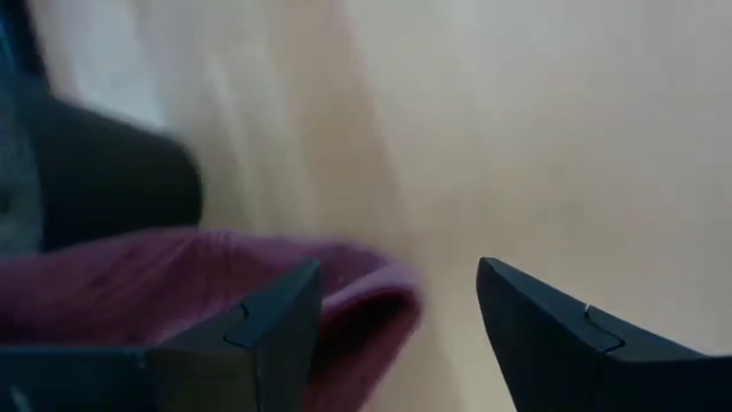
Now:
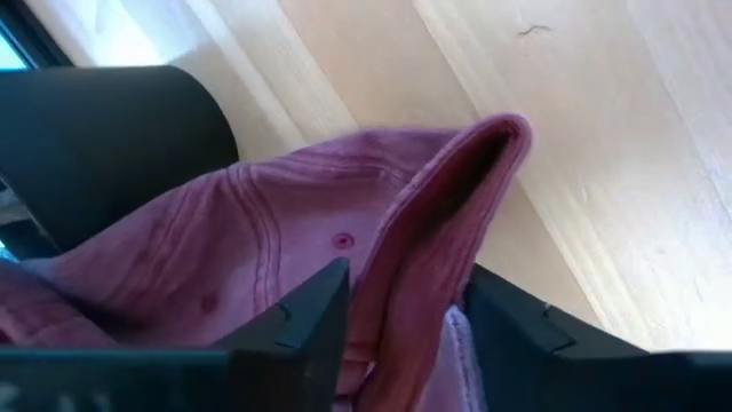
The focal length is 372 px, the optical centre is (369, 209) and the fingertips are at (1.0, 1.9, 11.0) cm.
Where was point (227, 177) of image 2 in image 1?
[207, 239]
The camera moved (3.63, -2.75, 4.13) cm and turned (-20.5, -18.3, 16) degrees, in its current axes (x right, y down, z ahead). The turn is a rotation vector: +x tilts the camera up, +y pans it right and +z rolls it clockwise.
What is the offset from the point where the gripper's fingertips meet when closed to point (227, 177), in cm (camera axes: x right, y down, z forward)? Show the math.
Same point in image 1: (207, 239)
Lens distortion: small
Corrected for the turn = (207, 239) rotated by (20.5, 18.3, -16) degrees = (328, 132)
Parallax in x = 328 - 227 = 101 px
Pixels from centre = 328 - 369 = -41 px
Depth = (focal length * move right - pixels from centre * move ahead) / parallax = (372 * 3.63 - (-41) * 4.13) / 101 = (1350.36 - (-169.33)) / 101 = 1519.69 / 101 = 15.0 cm
Right of the camera = (x - centre x) * depth / focal length = (227 - 369) * 15.0 / 372 = -5.7 cm
Down from the camera = (y - centre y) * depth / focal length = (177 - 209) * 15.0 / 372 = -1.3 cm
Offset = (right, down, depth) - fingertips = (-5.7, -1.3, 15.0) - (1.0, 1.9, 11.0) = (-6.7, -3.2, 4.0) cm
Between the fingers? no
